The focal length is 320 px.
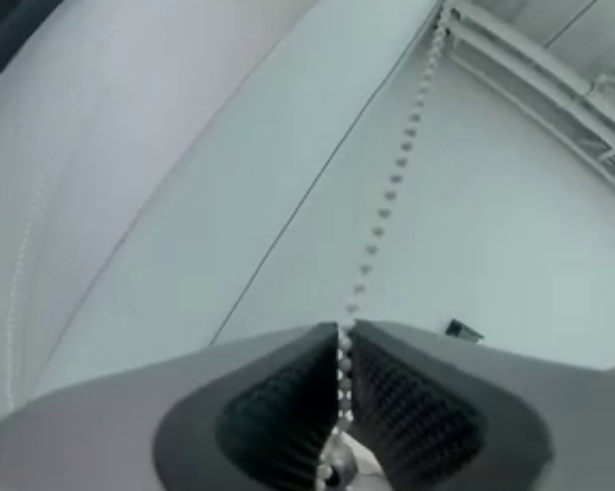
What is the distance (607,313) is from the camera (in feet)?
5.809

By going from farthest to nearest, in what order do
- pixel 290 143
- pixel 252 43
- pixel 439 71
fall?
1. pixel 439 71
2. pixel 290 143
3. pixel 252 43

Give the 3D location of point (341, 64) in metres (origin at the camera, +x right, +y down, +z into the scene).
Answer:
(0.045, -0.252, 0.400)

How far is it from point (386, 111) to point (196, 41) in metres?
1.768

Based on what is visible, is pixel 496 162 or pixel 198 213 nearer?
pixel 198 213

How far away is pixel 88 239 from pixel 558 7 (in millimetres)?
2268

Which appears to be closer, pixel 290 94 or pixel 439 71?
pixel 290 94

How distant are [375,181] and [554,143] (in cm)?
134.8

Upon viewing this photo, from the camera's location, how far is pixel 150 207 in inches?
8.63

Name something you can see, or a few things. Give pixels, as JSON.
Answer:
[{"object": "beads", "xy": [407, 130]}]

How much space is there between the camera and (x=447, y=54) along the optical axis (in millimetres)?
1716

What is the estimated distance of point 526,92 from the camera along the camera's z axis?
1685 millimetres

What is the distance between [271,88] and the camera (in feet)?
0.853

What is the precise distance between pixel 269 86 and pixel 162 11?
0.379 ft

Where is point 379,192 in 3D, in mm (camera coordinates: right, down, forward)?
(409, -295, 1775)

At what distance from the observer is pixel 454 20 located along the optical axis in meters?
1.424

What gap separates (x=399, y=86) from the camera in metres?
1.759

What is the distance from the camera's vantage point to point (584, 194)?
1.765 m
